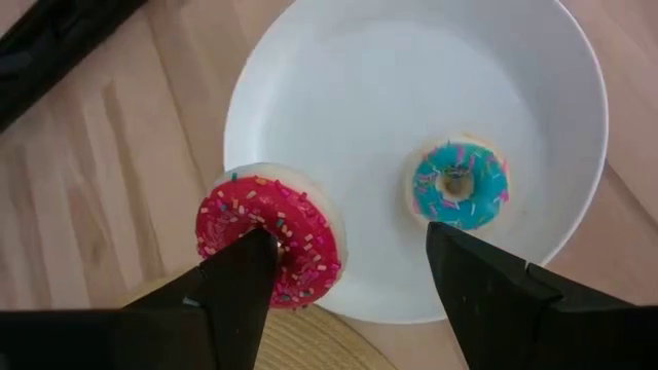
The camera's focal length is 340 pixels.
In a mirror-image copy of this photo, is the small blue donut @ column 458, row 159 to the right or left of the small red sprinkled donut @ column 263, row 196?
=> left
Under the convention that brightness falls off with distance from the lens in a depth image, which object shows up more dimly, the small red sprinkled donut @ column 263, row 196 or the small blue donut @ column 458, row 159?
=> the small blue donut
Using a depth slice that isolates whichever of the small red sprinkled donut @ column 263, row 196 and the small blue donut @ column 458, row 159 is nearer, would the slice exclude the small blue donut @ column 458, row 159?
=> yes
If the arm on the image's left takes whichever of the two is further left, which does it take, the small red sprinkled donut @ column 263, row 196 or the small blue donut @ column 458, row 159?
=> the small red sprinkled donut
